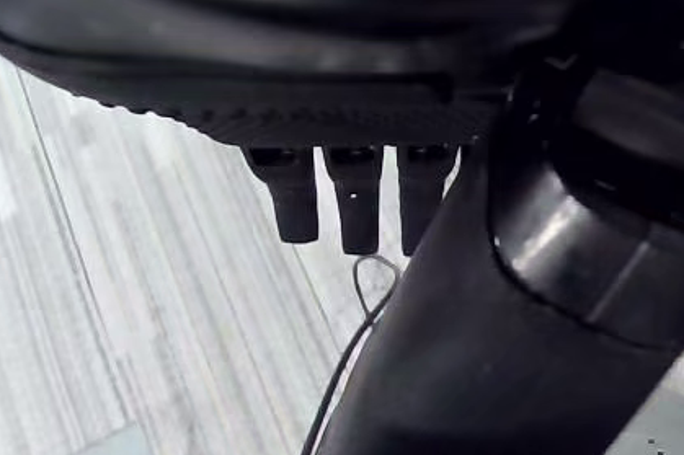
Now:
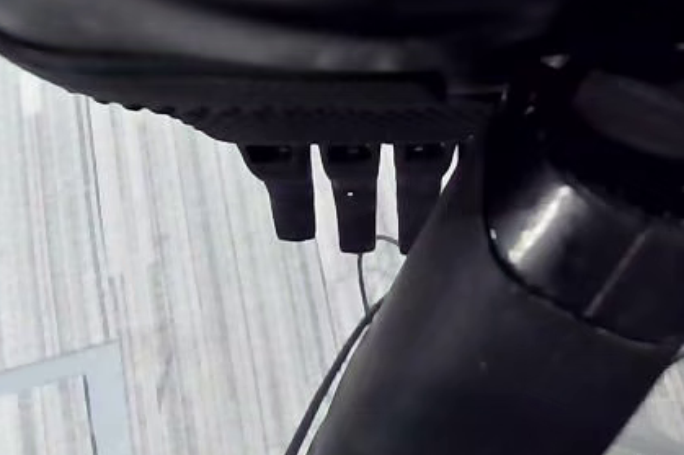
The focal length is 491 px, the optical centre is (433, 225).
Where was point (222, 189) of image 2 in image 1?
[207, 250]
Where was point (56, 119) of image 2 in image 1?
[33, 216]
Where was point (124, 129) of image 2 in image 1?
[100, 212]
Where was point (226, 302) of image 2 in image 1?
[234, 359]
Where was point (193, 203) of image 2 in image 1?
[182, 269]
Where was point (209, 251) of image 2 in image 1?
[208, 313]
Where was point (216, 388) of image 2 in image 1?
[243, 446]
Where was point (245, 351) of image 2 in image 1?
[264, 403]
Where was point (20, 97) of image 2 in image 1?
out of view
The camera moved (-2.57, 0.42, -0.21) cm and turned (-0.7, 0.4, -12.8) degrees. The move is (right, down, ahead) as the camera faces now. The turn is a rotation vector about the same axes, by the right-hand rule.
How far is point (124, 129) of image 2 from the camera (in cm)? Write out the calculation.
In image 1: (100, 212)
Lens distortion: small
With the camera's turn undone = (100, 212) rotated by (0.7, -0.4, 12.8) degrees = (106, 132)
Disparity in x = 106 - 124 = -18 px
Pixels from centre = 106 - 433 = -327 px
Depth = (focal length · move right - pixels from centre · move ahead) / disparity = (491 · (-2.57) - (-327) · (-0.21)) / (-18) = (-1261.87 - 68.67) / (-18) = -1330.54 / (-18) = 73.9 cm
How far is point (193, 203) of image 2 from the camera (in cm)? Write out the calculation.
In image 1: (182, 269)
Lens distortion: small
With the camera's turn undone = (182, 269) rotated by (0.7, -0.4, 12.8) degrees = (175, 206)
Disparity in x = 175 - 193 = -18 px
Pixels from centre = 175 - 433 = -258 px
Depth = (focal length · move right - pixels from centre · move ahead) / disparity = (491 · (-2.57) - (-258) · (-0.21)) / (-18) = (-1261.87 - 54.18) / (-18) = -1316.05 / (-18) = 73.1 cm
